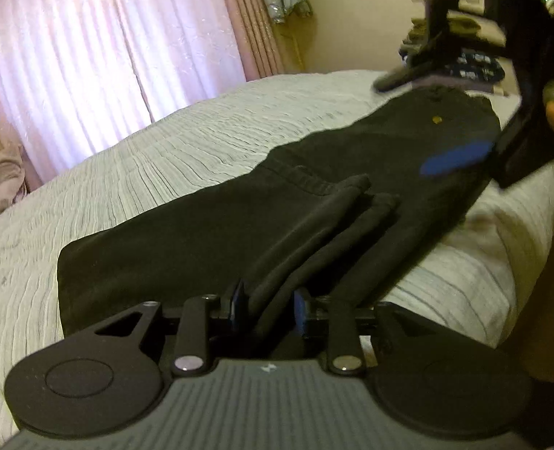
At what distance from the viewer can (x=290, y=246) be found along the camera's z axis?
0.174 meters

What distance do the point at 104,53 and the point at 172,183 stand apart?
1.652 metres

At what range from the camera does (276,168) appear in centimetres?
27.0

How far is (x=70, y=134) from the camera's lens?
135.3cm

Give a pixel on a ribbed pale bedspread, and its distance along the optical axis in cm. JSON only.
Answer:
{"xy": [187, 163], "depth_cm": 53.6}

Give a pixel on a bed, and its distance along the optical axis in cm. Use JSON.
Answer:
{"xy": [201, 141], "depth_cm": 64.6}

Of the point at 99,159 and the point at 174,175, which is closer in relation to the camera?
the point at 174,175

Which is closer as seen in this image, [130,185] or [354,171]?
[354,171]

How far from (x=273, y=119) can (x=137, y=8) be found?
1.683 metres

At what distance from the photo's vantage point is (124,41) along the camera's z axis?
4.311 ft

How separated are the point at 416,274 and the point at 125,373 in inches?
6.68

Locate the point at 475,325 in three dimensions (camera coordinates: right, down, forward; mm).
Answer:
(127, 64, 129)

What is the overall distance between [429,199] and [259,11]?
7.404 feet

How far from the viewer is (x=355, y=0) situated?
1389 mm

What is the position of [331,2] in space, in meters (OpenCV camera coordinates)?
(0.436, -1.714, 1.537)

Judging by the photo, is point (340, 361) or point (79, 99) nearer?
point (340, 361)

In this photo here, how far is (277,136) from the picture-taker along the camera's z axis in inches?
20.97

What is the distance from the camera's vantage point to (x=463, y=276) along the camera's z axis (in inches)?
5.90

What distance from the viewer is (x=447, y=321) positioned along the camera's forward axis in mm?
133
